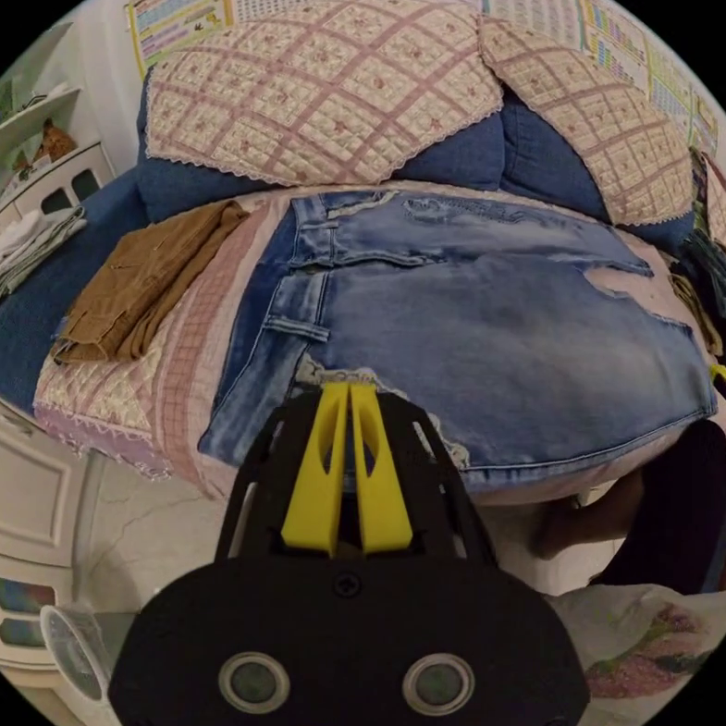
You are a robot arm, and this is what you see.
[request] Between the spot at pixel (135, 405) and the spot at pixel (156, 569), which is further from where the shot was taken? Tell me briefly.
[reply] The spot at pixel (156, 569).
[request] Need depth of the spot at pixel (435, 212) from the camera. Round it. Tell me briefly.
[reply] I'd estimate 55cm.
[request] Is the spot at pixel (579, 320) more distant from the camera than 74cm?
[reply] No
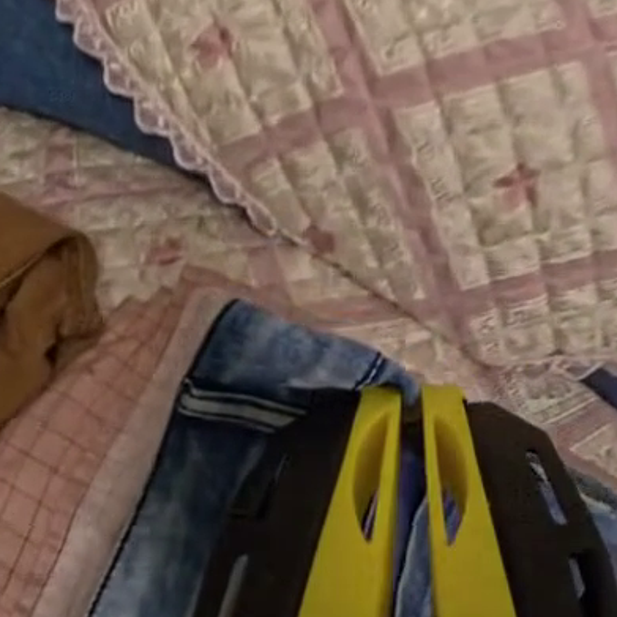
[request] Between the spot at pixel (97, 437) and the spot at pixel (138, 264), which is further from where the shot was taken? Tell me briefly.
[reply] The spot at pixel (138, 264).
[request] Need depth of the spot at pixel (103, 35) from the camera. Round it. Tell me briefly.
[reply] I'd estimate 36cm.
[request] Is the spot at pixel (202, 168) more distant from the camera than 55cm?
[reply] No
